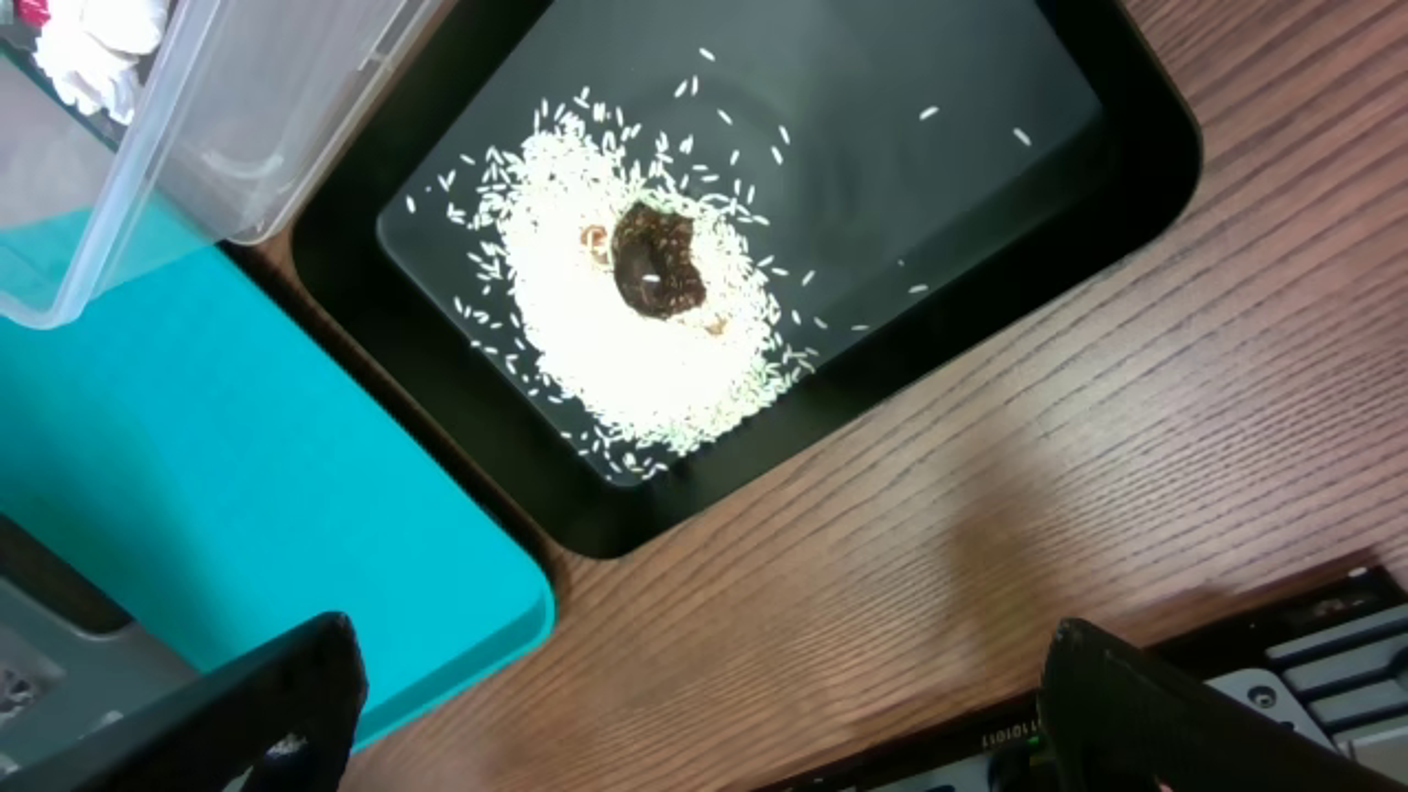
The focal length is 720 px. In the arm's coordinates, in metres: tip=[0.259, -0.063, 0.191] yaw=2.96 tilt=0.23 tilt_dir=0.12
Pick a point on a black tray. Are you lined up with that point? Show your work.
Black tray: at (1052, 205)
Where the gripper would land: (818, 241)
Error right in the image ≈ 0.077 m
Error up in the image ≈ 0.018 m
Image right, in the arm's axes = (cos(yaw), sin(yaw)) = (cos(2.96), sin(2.96)) = (-0.984, 0.181)
Image up, in the arm's axes = (-sin(yaw), cos(yaw)) = (-0.181, -0.984)
Move = error right · image right + error up · image up = 0.077 · (-0.984, 0.181) + 0.018 · (-0.181, -0.984) = (-0.079, -0.004) m
Goal = tip + move = (0.259, -0.063) + (-0.079, -0.004) = (0.180, -0.067) m
Length of the move = √((-0.079)² + (-0.004)²) = 0.079 m
Lined up (within 0.02 m)? 0.079 ≥ 0.02, so no
